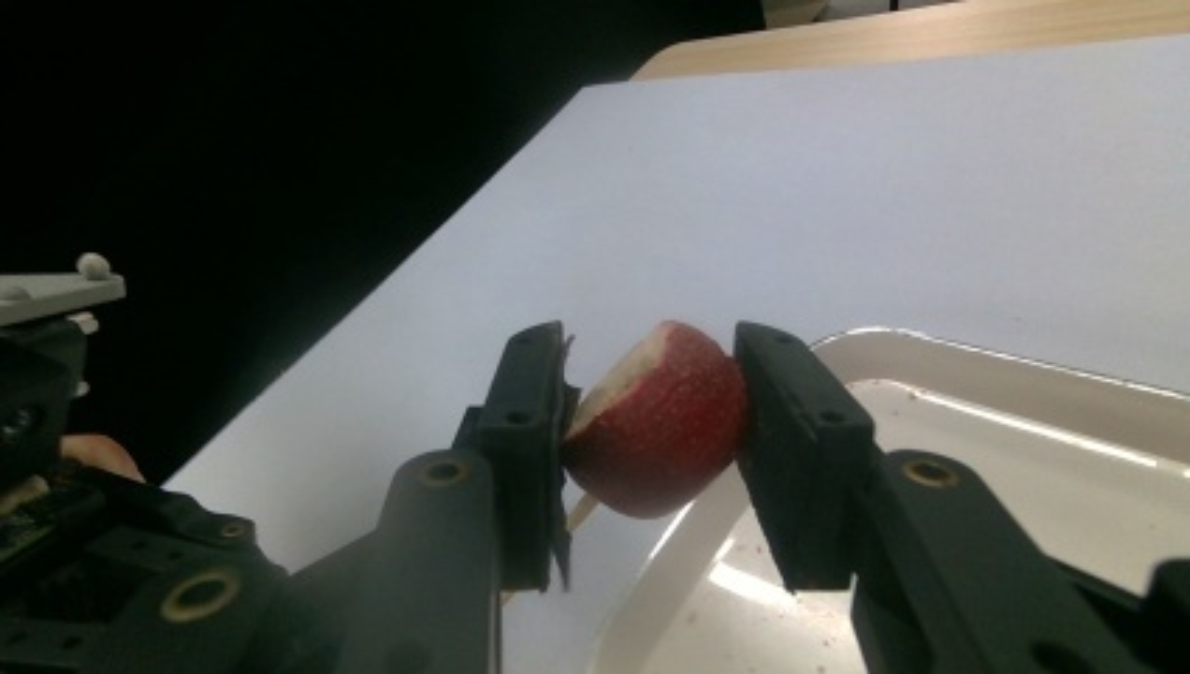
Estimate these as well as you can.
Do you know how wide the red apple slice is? 2.9 cm
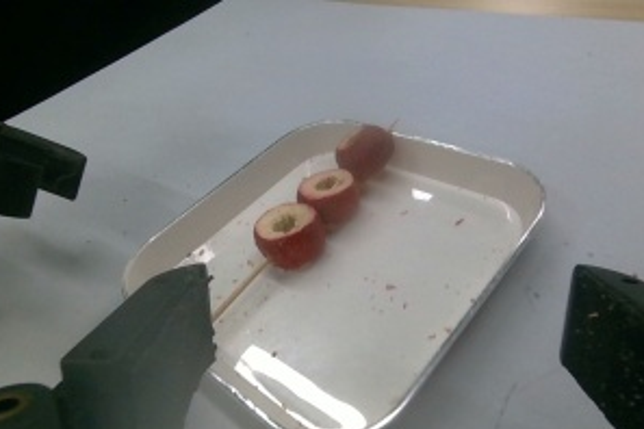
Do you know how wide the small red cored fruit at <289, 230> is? 3.0 cm
